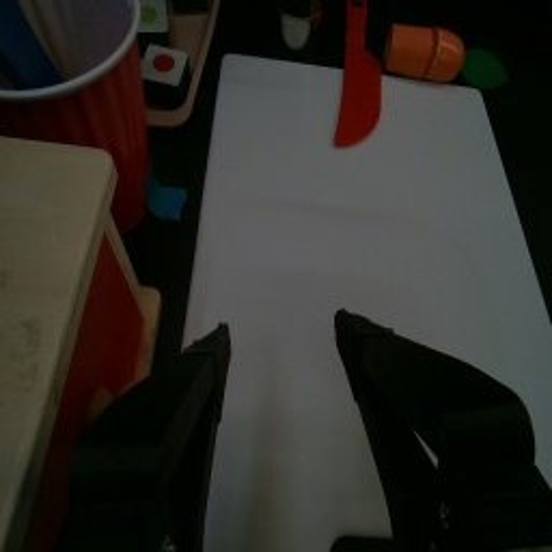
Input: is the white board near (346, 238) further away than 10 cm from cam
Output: Yes
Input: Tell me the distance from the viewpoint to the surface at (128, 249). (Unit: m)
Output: 0.241
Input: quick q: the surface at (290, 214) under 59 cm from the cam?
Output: Yes
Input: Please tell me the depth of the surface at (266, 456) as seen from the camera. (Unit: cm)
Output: 19.7
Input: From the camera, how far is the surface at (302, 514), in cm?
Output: 18.7
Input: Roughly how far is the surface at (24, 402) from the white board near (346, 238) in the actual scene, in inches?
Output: 8.3
